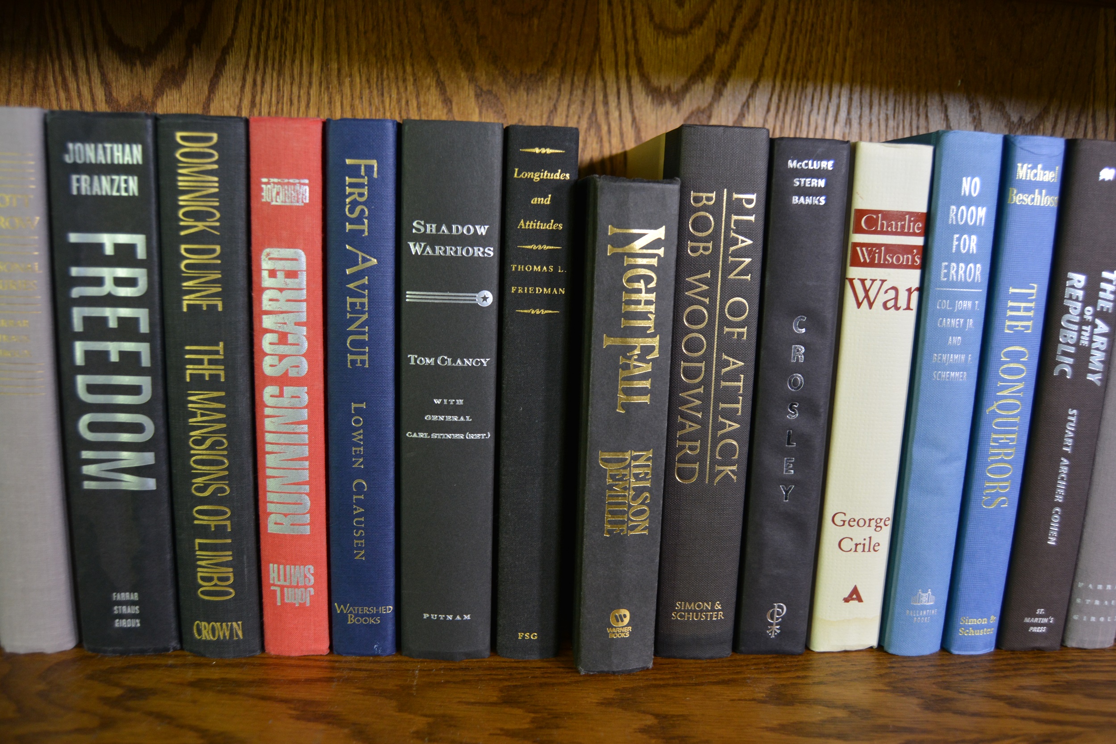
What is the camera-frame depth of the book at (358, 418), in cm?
45.3
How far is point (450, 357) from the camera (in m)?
0.43
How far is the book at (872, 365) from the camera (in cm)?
47.2
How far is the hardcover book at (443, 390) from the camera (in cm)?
45.3
